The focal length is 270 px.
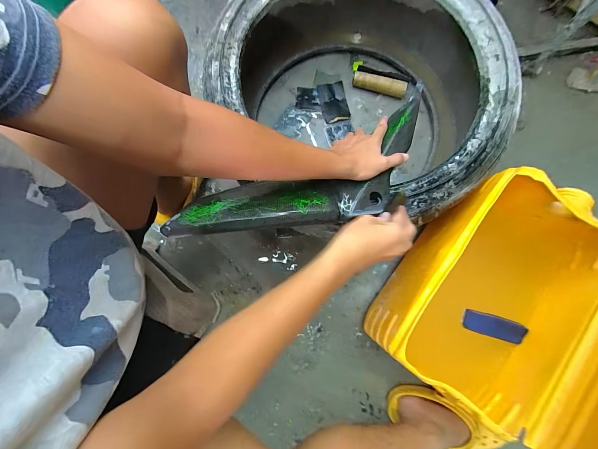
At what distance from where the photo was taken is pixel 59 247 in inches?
8.58

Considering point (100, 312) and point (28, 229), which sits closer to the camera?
point (28, 229)

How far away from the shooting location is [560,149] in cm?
73.6

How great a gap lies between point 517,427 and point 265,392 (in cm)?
45.5

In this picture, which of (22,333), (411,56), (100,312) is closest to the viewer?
(22,333)

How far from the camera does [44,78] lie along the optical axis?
0.534 feet

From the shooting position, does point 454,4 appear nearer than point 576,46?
Yes

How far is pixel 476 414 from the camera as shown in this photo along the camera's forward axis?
15.13 inches

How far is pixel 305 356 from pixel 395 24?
846 millimetres

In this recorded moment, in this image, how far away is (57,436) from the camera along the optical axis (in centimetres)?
16.8

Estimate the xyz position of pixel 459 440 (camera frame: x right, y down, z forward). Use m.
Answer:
(0.311, 0.419, 0.521)

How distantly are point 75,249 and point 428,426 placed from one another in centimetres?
62.2

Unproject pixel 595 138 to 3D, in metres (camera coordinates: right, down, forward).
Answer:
(0.788, -0.228, 0.714)

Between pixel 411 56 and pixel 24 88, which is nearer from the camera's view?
pixel 24 88

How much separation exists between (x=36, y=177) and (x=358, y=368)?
651 millimetres

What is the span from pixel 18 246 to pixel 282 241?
19.59 inches

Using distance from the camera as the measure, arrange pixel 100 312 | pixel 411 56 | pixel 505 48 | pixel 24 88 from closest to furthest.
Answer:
pixel 24 88, pixel 100 312, pixel 505 48, pixel 411 56

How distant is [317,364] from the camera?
61.9 cm

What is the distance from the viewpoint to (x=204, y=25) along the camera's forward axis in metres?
0.754

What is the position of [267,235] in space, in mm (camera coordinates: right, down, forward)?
(-77, 27, 662)

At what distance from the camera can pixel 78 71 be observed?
0.178 metres

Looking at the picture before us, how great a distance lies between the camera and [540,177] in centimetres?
44.2

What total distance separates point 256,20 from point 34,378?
0.611 metres
